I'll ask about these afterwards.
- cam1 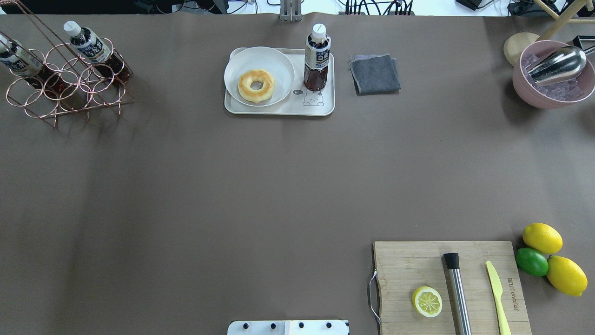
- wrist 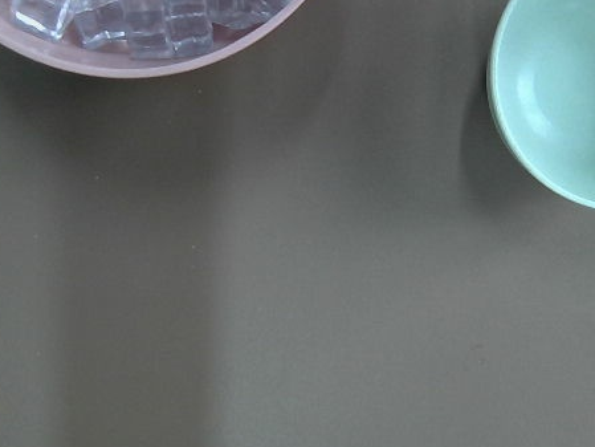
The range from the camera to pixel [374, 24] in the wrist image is 340 mm.
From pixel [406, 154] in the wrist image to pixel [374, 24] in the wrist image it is 75 mm.
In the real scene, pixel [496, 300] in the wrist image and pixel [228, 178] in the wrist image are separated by 170 mm, point to point.
